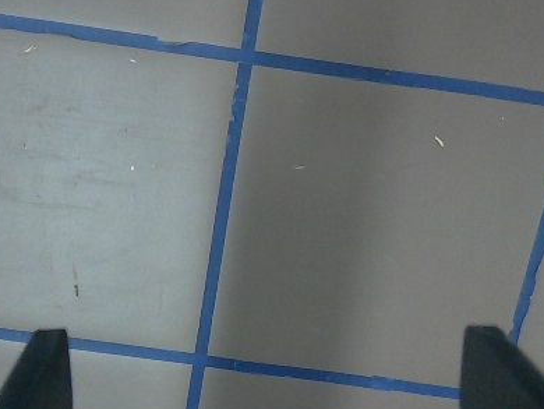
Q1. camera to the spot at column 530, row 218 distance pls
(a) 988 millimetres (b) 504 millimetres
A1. (b)

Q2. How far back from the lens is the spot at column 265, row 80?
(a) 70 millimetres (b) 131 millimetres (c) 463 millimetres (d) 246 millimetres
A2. (c)

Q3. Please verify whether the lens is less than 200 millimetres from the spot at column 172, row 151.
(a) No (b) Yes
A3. (a)

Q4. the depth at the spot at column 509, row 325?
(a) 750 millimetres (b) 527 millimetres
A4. (b)

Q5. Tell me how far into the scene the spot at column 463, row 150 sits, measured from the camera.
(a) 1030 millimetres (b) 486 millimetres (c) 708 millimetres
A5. (b)

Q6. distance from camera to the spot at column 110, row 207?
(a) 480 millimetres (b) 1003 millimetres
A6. (a)

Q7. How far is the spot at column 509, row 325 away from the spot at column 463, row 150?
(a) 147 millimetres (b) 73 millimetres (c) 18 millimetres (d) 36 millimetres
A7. (a)

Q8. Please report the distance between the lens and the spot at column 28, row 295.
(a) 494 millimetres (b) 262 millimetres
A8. (a)

